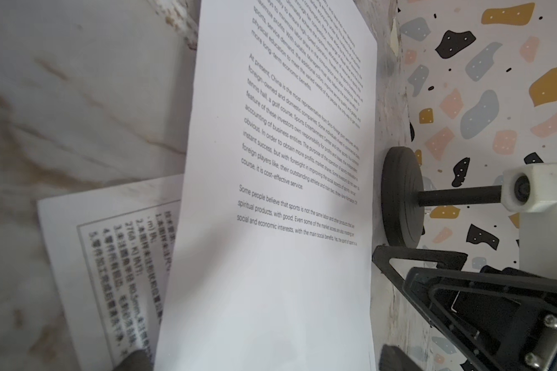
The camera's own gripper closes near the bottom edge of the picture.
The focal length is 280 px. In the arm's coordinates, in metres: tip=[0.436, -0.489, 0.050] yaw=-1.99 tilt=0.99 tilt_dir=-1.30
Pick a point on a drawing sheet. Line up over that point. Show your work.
Drawing sheet: pixel (266, 366)
Spot straight below the gripper: (203, 343)
Offset right in the image ≈ 0.040 m
Offset up in the image ≈ -0.021 m
Image right, in the arm's axes = (cos(yaw), sin(yaw)) = (cos(-1.99), sin(-1.99)) = (-0.407, -0.913)
Image up, in the arm's axes = (-sin(yaw), cos(yaw)) = (0.913, -0.407)
Move = offset right · image right + offset up · image up = 0.040 · (-0.407, -0.913) + (-0.021) · (0.913, -0.407) = (-0.035, -0.028) m
Target = tip + move = (0.436, -0.489) + (-0.035, -0.028) = (0.401, -0.517) m
Length of the move = √((-0.035)² + (-0.028)²) = 0.045 m
Lined up before the move (within 0.02 m)? 0.045 ≥ 0.02, so no
